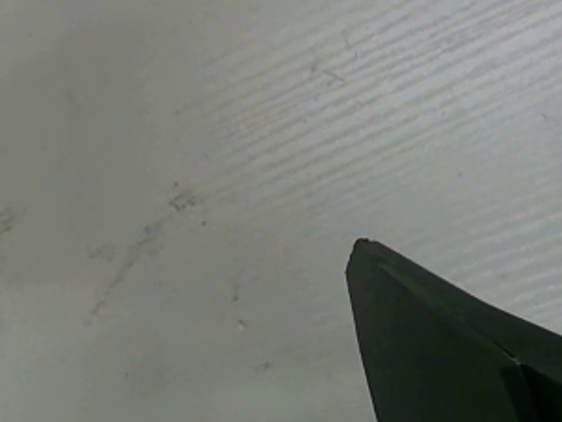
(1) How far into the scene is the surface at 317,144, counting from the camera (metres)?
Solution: Around 0.234 metres.
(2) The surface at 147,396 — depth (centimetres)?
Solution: The surface at 147,396 sits about 23.8 centimetres away.
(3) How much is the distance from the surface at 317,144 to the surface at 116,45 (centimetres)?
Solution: roughly 7.7 centimetres
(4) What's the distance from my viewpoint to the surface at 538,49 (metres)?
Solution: I'd estimate 0.226 metres.
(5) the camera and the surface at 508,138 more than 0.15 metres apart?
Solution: Yep.
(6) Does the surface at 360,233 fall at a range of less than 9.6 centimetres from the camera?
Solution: Nope.
